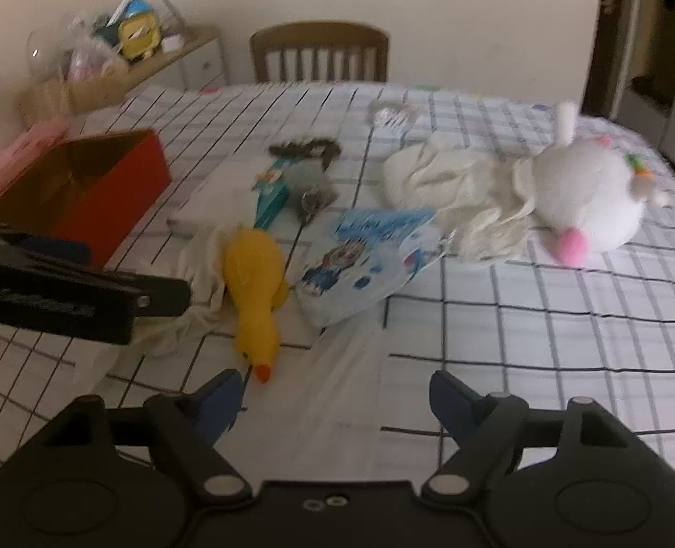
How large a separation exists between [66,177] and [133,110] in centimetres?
20.3

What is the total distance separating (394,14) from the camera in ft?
3.22

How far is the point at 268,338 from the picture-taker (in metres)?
0.21

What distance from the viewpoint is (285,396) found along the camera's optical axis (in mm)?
204

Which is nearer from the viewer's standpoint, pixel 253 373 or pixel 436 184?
pixel 253 373

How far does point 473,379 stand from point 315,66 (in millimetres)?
1145

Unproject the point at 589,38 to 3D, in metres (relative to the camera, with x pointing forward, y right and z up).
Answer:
(0.889, 0.850, 0.812)

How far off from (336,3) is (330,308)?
1146 millimetres

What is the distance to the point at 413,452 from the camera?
0.18 meters

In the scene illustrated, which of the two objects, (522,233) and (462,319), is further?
(522,233)

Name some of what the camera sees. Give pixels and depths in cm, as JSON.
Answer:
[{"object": "fringed cream cloth", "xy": [454, 184], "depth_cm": 29.7}, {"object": "blue printed pouch", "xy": [366, 256], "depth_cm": 25.1}, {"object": "cluttered side cabinet", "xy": [141, 56], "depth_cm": 86.9}, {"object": "duck", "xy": [254, 281], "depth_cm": 23.3}, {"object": "white plush toy", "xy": [587, 205], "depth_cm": 24.3}]

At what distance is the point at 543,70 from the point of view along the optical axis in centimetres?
102.4

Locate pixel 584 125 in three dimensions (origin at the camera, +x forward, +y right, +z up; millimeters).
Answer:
(471, 385, 237)

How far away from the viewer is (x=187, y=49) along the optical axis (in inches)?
35.19

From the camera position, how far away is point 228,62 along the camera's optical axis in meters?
1.14

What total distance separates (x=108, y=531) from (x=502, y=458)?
7.1 centimetres

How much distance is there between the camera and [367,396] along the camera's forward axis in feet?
0.66

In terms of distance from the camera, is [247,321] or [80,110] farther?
[80,110]
